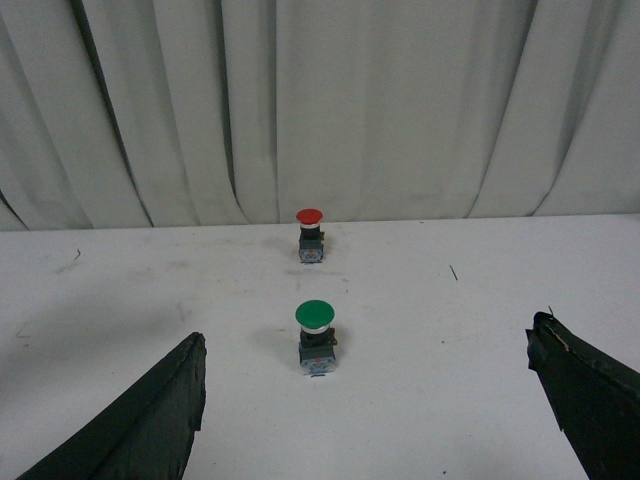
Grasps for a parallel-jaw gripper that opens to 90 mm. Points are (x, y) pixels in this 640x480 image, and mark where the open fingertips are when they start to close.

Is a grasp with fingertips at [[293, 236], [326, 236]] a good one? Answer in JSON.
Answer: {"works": true}

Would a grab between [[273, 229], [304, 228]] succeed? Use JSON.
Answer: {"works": false, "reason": "finger_hits_object"}

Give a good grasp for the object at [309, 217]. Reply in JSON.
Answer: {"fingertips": [[287, 238], [333, 227]]}

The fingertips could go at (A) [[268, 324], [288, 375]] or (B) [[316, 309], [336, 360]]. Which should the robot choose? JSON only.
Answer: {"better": "B", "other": "misses"}

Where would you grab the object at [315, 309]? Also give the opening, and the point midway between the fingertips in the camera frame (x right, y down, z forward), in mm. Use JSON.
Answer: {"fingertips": [[286, 336], [344, 332]], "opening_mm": 59, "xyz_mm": [-5, 92, 410]}

